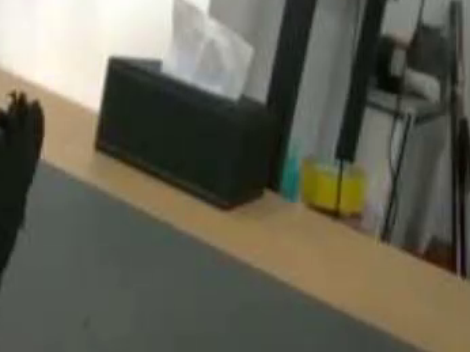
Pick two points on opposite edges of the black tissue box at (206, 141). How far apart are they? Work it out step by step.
True size ≈ 22.7 cm
Edges: (102, 100), (269, 166)
Size in the image = √((269 − 102)² + (166 − 100)²) = 180 px
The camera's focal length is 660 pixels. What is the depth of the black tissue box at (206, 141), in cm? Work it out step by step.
Depth = focal length × true size ÷ size in the image = 660 × 22.7 ÷ 180 = 83.2 cm
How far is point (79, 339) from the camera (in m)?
0.450
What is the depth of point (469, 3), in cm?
297.2
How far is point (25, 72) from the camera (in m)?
1.132
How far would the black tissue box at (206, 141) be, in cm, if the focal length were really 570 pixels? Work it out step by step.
Depth = focal length × true size ÷ size in the image = 570 × 22.7 ÷ 180 = 71.9 cm
